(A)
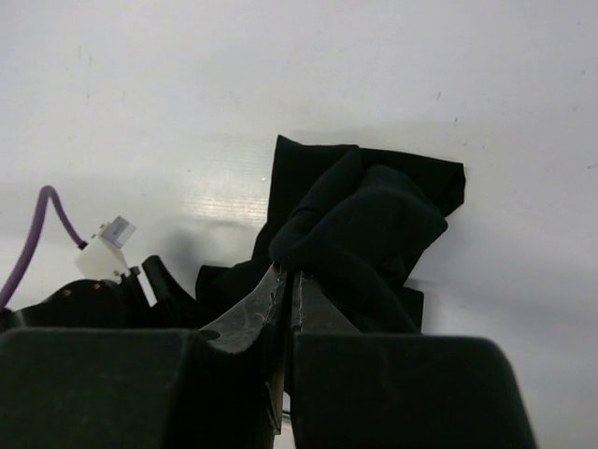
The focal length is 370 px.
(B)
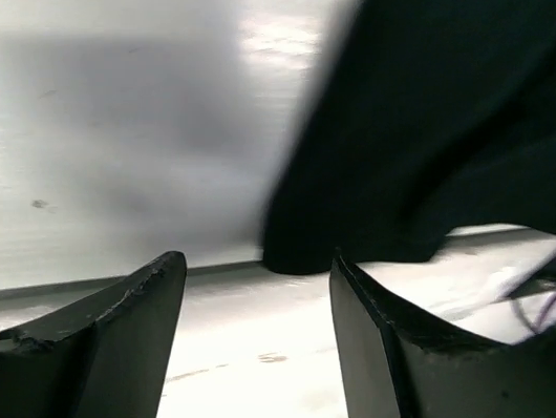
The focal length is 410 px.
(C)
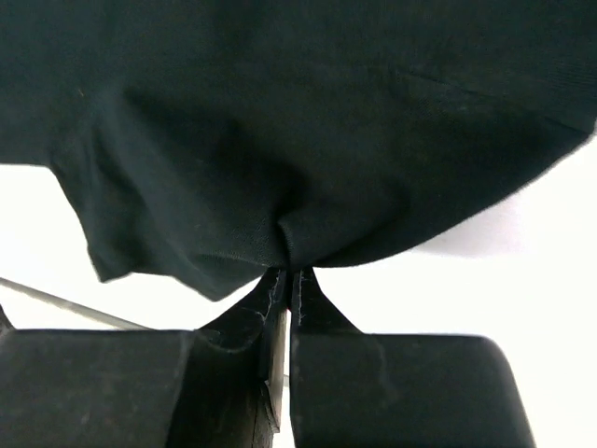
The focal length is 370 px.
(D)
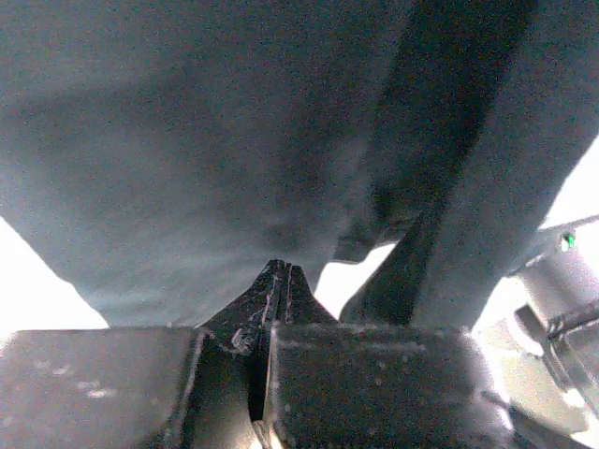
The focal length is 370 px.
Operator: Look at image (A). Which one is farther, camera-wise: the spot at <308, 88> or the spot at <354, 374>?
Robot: spot at <308, 88>
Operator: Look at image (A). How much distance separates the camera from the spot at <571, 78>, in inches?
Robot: 15.6
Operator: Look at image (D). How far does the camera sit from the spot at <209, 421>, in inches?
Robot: 1.8
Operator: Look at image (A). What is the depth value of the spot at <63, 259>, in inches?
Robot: 21.2
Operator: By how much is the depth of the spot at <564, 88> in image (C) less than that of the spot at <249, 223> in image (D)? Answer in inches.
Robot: 1.7
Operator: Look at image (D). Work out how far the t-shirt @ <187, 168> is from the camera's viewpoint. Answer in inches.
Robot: 4.4
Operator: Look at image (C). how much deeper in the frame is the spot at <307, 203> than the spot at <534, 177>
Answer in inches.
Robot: 1.1
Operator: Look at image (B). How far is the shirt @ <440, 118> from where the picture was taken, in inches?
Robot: 6.3
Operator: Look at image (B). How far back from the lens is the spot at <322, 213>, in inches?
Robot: 7.3
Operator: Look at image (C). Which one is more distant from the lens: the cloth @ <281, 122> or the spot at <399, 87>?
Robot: cloth @ <281, 122>
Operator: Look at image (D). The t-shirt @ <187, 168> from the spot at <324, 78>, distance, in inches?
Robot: 1.9
